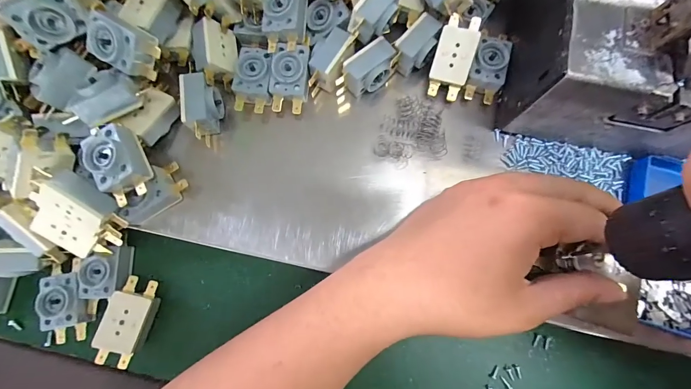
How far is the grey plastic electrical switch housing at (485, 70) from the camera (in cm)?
23.8
